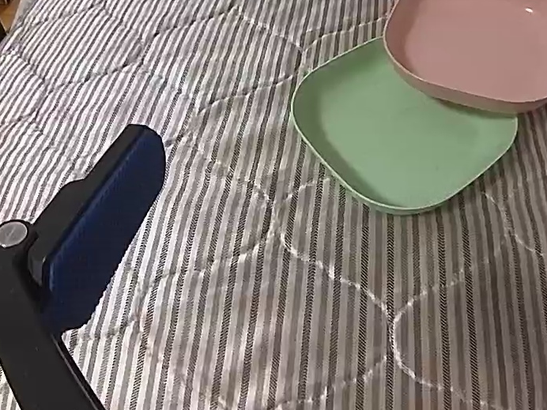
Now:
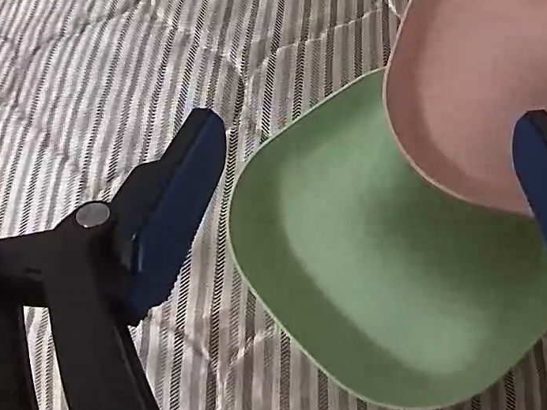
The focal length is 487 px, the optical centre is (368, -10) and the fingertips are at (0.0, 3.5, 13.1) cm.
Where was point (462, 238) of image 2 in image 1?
[431, 127]
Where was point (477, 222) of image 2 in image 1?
[444, 111]
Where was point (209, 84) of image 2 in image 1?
[279, 53]
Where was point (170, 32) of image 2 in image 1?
[252, 26]
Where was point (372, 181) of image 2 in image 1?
[377, 101]
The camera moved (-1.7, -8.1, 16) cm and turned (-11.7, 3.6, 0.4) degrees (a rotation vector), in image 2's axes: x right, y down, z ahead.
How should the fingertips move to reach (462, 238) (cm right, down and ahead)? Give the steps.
Match in image 1: (431, 127)
Lens distortion: too large to triangulate
Depth ≈ 19.6 cm
Right of the camera ≈ 4.2 cm
Down from the camera ≈ 11.2 cm
From the fingertips = (right, down, depth) − fingertips = (4.2, 11.2, 19.6) − (0.0, 3.5, 13.1) = (4.2, 7.7, 6.5) cm
Is that point where the fingertips would close? no
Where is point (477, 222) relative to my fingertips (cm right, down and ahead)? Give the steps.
Match in image 1: (444, 111)
Lens distortion: too large to triangulate
Depth ≈ 20.1 cm
Right of the camera ≈ 5.0 cm
Down from the camera ≈ 10.6 cm
From the fingertips = (right, down, depth) − fingertips = (5.0, 10.6, 20.1) − (0.0, 3.5, 13.1) = (5.0, 7.1, 7.0) cm
Is that point where the fingertips would close? no
